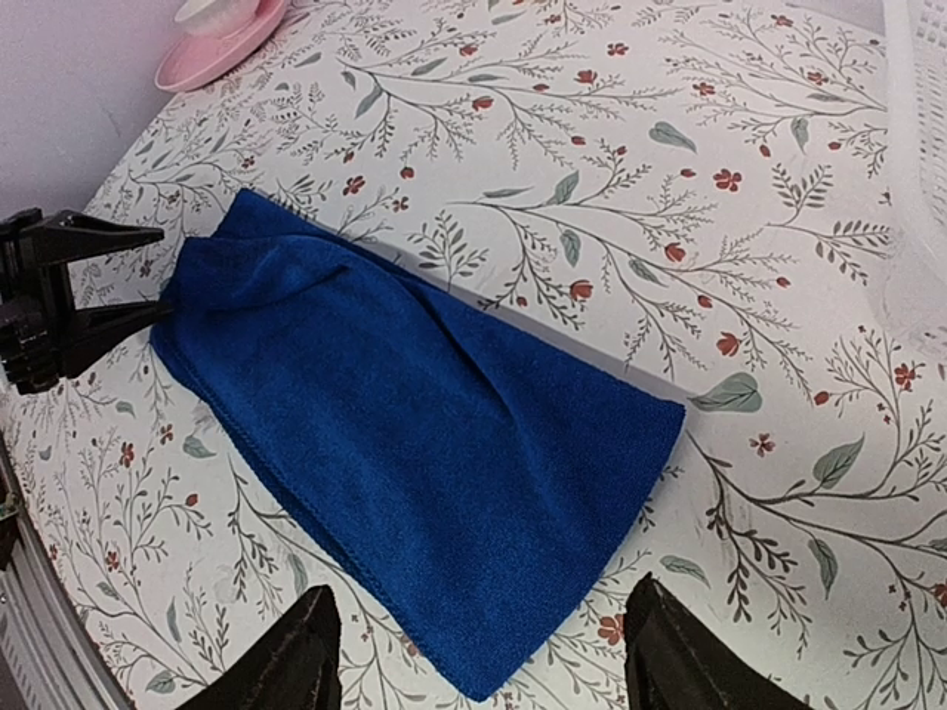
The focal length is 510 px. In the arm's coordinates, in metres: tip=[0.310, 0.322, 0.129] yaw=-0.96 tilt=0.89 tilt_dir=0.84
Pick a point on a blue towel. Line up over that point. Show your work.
Blue towel: pixel (468, 466)
Going straight down, the gripper lands at: (555, 583)
Offset right in the image ≈ -0.037 m
Offset up in the image ≈ 0.052 m
Image right, in the arm's axes = (cos(yaw), sin(yaw)) = (cos(-0.96), sin(-0.96)) = (0.574, -0.819)
Image up, in the arm's axes = (-sin(yaw), cos(yaw)) = (0.819, 0.574)
Move = offset right × image right + offset up × image up = -0.037 × (0.574, -0.819) + 0.052 × (0.819, 0.574) = (0.021, 0.060) m
New position = tip + move = (0.310, 0.322) + (0.021, 0.060) = (0.331, 0.382) m
Length of the move = √(0.021² + 0.060²) = 0.064 m
Lined up to begin with (within 0.02 m)? 0.064 ≥ 0.02, so no
